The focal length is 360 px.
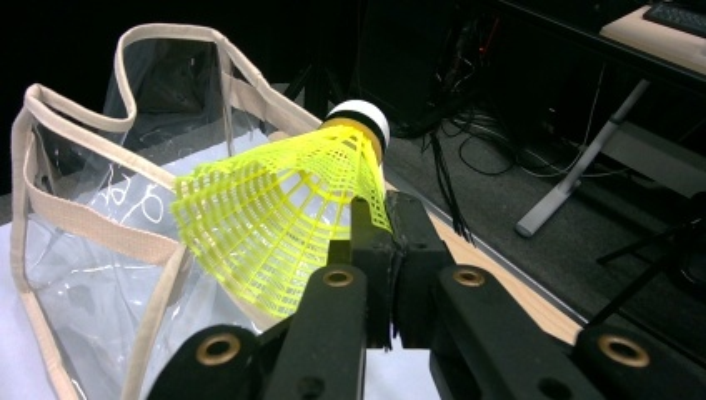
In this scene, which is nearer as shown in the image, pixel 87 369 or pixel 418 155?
pixel 87 369

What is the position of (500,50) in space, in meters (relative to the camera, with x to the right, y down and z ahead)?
(0.684, -0.687, 1.666)

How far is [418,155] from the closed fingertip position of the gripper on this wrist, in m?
1.570

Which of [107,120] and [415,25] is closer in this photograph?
[107,120]

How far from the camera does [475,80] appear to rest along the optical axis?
1.826m

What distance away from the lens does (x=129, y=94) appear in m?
0.258

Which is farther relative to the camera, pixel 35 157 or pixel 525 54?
pixel 525 54

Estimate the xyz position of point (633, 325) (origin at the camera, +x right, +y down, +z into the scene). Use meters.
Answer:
(0.916, 0.412, 1.169)

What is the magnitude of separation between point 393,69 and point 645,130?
3.154 feet

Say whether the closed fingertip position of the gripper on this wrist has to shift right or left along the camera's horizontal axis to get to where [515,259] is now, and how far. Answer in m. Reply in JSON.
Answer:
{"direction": "right", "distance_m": 0.573}

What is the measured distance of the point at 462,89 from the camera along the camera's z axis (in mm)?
1825

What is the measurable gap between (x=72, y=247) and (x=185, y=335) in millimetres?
141

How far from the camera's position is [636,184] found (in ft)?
5.549

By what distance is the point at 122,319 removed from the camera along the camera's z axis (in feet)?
1.074

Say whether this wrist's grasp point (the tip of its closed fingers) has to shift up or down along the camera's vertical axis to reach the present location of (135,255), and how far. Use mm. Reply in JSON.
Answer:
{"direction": "down", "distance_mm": 29}

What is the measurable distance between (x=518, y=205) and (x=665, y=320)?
0.595 meters

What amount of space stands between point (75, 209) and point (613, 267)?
159.1cm

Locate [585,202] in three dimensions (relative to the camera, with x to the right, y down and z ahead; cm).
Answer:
(100.6, 1.4, 155.4)

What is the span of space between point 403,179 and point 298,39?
0.693m

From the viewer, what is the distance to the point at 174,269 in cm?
19.4

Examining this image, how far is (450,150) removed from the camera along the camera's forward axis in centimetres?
169.0

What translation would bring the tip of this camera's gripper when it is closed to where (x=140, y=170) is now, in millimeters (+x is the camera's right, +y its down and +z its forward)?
(-143, -25, 115)

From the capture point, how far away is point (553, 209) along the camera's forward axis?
4.755ft

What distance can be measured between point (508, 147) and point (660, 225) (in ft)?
2.271

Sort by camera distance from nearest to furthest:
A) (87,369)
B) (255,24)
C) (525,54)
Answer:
(87,369), (255,24), (525,54)

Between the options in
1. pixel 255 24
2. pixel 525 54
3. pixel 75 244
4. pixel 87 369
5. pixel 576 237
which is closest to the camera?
pixel 87 369

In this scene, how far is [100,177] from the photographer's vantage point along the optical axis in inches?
10.29
